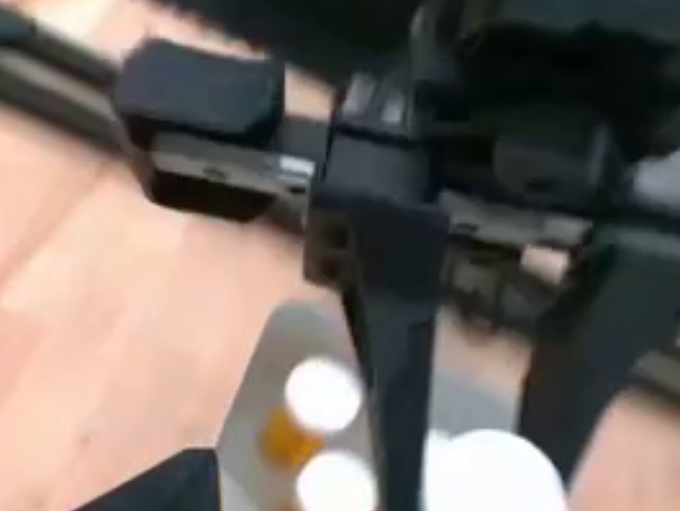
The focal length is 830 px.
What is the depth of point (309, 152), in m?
0.184
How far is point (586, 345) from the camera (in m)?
0.183
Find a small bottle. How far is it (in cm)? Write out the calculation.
Position in the image: (322, 399)
Edges: (283, 389), (332, 439)
Apparent size = sqrt((332 - 283)^2 + (439 - 389)^2) = 70 px
True size ≈ 4.0 cm
Distance from the camera = focal length * true size / apparent size = 830 * 4.0 / 70 = 47.4 cm
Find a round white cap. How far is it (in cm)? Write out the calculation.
Position in the image: (493, 494)
Edges: (424, 500), (565, 500)
Apparent size = 565 - 424 = 141 px
True size ≈ 2.7 cm
Distance from the camera = focal length * true size / apparent size = 830 * 2.7 / 141 = 15.9 cm
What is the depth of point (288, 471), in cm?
52.1
